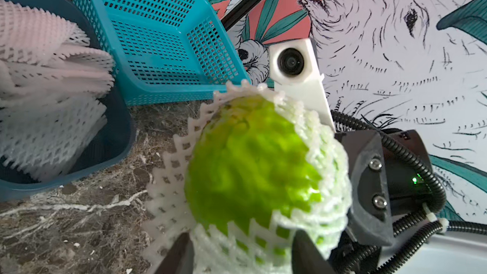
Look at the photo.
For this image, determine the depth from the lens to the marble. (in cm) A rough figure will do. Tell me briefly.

I'd estimate 25 centimeters.

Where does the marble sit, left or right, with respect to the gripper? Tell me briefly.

It's left for the marble.

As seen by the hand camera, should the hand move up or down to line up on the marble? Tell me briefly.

Go down.

